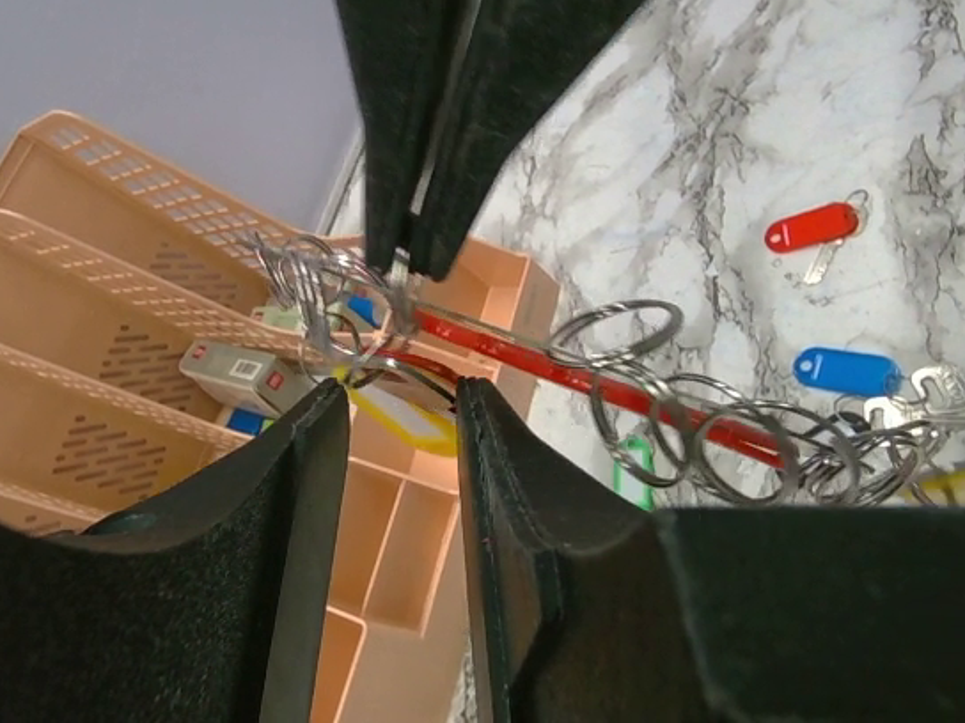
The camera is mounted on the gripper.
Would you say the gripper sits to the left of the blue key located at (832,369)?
Yep.
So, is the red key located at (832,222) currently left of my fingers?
Nope.
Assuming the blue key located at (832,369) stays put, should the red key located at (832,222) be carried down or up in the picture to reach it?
Down.
